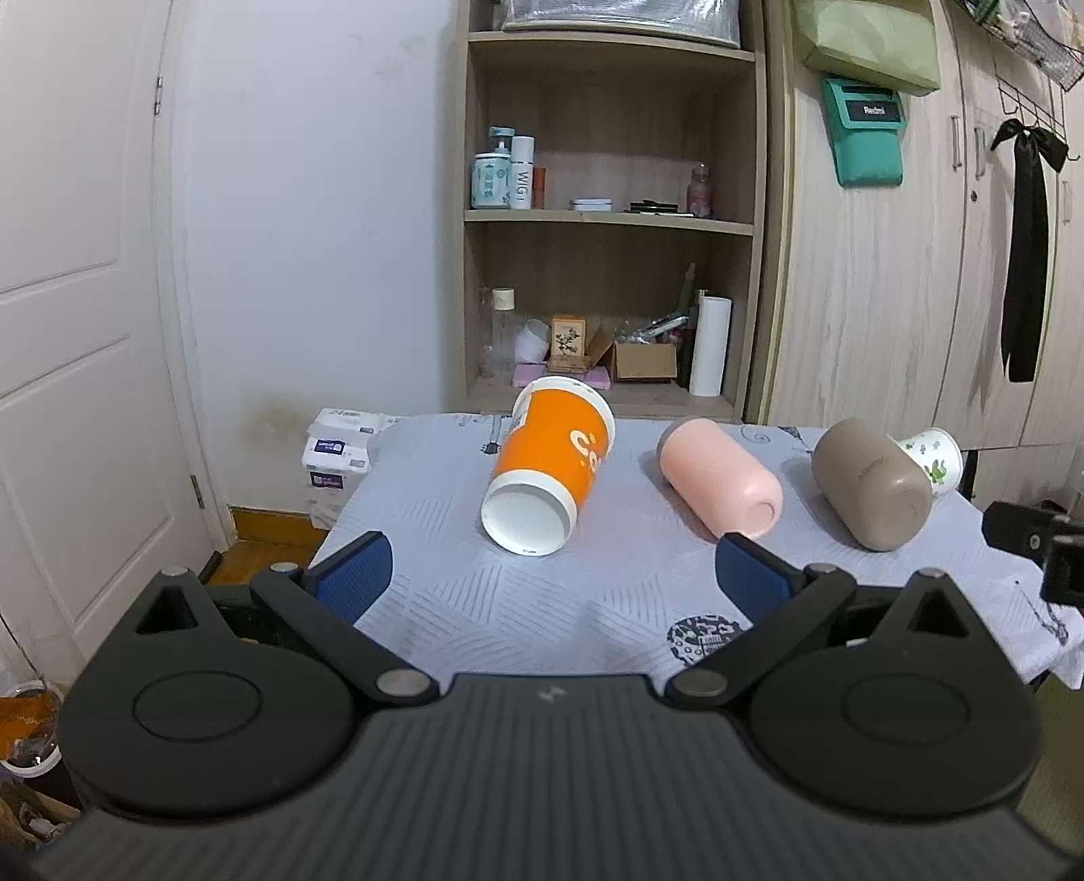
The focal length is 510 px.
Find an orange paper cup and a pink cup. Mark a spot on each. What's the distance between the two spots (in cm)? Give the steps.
Orange paper cup: at (559, 442), depth ≈ 34.0 cm
Pink cup: at (724, 484), depth ≈ 32.4 cm
Difference across the image ≈ 11.5 cm
Depth difference = 34.0 − 32.4 = 1.6 cm
Distance = √(difference across the image² + depth difference²) = √(11.5² + 1.6²) = 11.6 cm
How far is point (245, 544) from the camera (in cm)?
133.8
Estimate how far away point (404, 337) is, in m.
1.128
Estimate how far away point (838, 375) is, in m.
0.730
